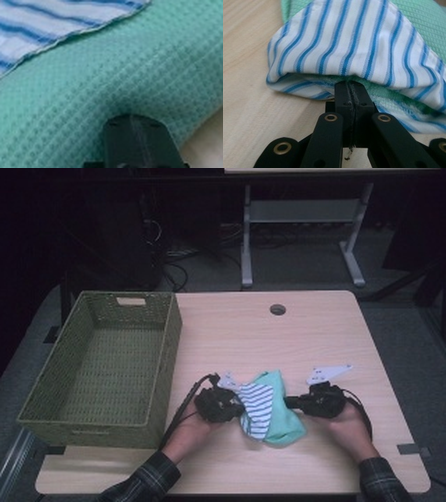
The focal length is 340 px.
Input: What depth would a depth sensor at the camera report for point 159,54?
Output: 0.099 m
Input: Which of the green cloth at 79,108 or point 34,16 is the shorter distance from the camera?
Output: The green cloth at 79,108
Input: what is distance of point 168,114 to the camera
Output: 0.098 m
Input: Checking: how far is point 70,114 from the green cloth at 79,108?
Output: 0.003 m
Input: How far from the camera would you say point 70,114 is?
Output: 0.085 m
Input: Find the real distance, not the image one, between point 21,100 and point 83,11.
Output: 0.037 m
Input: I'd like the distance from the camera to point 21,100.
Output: 0.099 m
